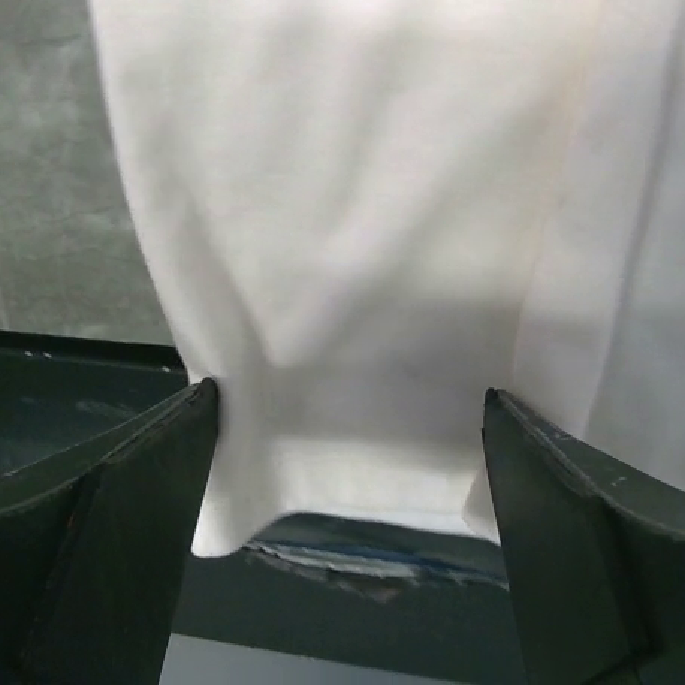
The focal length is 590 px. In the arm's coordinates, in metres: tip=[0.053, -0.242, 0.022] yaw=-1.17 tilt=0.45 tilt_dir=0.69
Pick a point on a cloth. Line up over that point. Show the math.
Cloth: pixel (419, 187)
Where the gripper would land: (355, 377)
Gap right in the picture ≈ 0.014 m
Gap up in the picture ≈ 0.052 m
Picture right, in the arm's axes = (cos(yaw), sin(yaw)) = (cos(-1.17), sin(-1.17)) = (0.390, -0.921)
Picture up, in the arm's axes = (-sin(yaw), cos(yaw)) = (0.921, 0.390)
Move = gap right · picture right + gap up · picture up = 0.014 · (0.390, -0.921) + 0.052 · (0.921, 0.390) = (0.053, 0.007) m
New position = tip + move = (0.053, -0.242) + (0.053, 0.007) = (0.106, -0.235) m
Length of the move = √(0.053² + 0.007²) = 0.053 m
Lined up before moving (within 0.02 m)? 0.053 ≥ 0.02, so no
